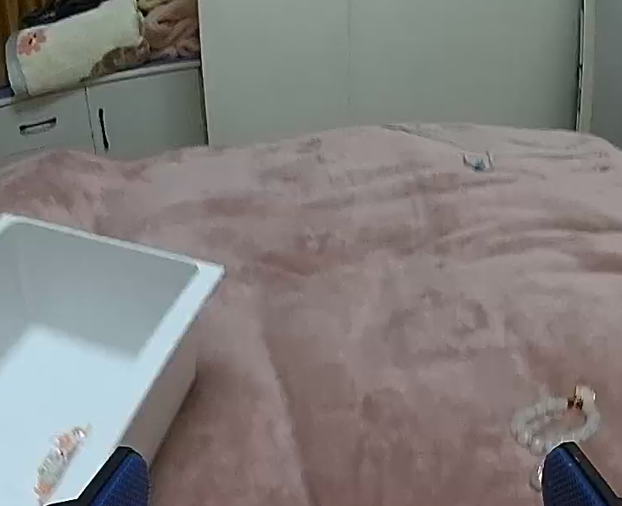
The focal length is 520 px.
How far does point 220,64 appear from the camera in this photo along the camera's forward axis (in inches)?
49.45

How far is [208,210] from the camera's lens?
1.983 feet

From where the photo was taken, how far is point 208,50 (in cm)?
122.9

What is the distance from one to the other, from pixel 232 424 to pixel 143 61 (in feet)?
4.82

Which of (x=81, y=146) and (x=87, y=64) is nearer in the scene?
(x=87, y=64)

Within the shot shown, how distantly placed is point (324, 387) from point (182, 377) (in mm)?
103

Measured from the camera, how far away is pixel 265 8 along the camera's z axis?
1213 mm

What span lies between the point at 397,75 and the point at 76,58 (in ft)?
3.13

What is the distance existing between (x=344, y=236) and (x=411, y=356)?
20.2 centimetres

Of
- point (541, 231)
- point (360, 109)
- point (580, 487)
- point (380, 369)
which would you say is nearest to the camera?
point (580, 487)

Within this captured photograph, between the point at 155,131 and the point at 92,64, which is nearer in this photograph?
the point at 92,64

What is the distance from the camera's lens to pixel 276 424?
0.34 meters

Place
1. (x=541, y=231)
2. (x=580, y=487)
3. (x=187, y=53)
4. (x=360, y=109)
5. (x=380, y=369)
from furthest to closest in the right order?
(x=187, y=53) → (x=360, y=109) → (x=541, y=231) → (x=380, y=369) → (x=580, y=487)

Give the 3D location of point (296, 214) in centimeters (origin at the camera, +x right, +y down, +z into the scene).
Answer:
(-1.7, -4.5, 61.0)

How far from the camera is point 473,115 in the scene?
1.52 meters

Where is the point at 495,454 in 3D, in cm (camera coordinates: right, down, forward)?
(12.2, 13.1, 31.0)

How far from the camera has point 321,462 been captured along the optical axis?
12.22 inches

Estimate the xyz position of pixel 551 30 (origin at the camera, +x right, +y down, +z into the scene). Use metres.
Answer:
(0.765, -0.745, 1.461)

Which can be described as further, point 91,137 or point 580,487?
point 91,137

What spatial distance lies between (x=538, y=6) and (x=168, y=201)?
1.38 metres

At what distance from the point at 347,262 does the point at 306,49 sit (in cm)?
94.5

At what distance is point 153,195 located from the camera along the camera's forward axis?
0.66 m

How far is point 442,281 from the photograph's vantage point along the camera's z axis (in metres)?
0.49
